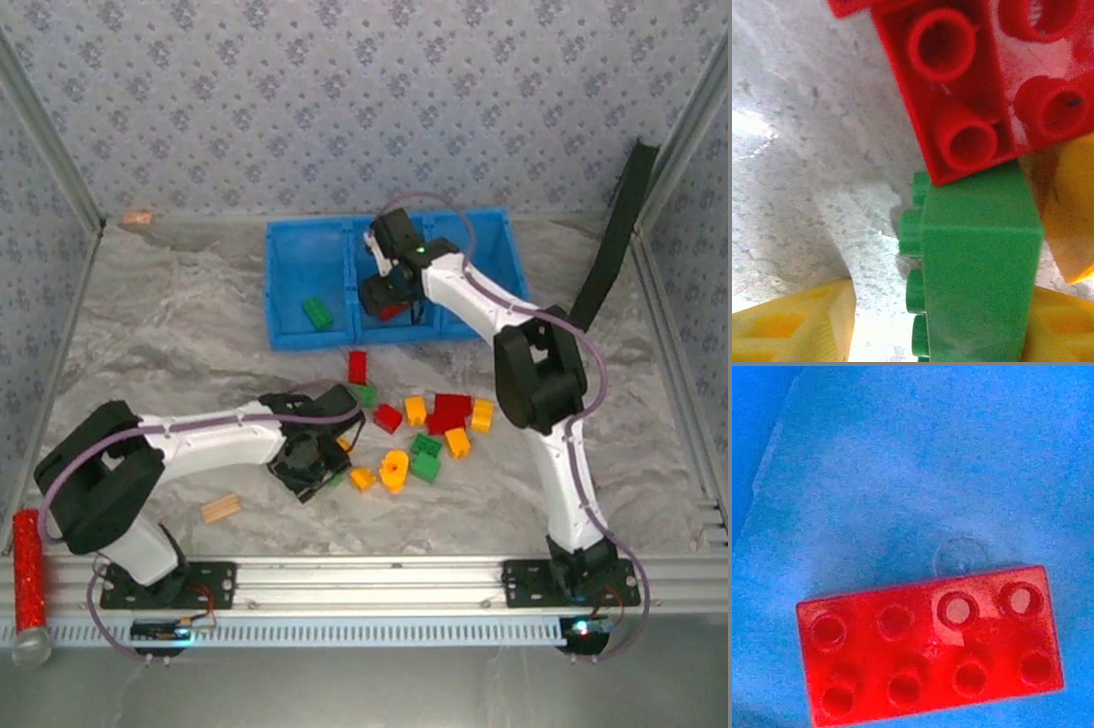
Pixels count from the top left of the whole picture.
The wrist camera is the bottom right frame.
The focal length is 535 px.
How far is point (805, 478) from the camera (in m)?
0.155
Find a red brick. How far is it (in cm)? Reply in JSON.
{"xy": [929, 645], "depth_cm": 13.3}
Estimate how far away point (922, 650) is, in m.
0.133
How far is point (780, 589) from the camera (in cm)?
15.3
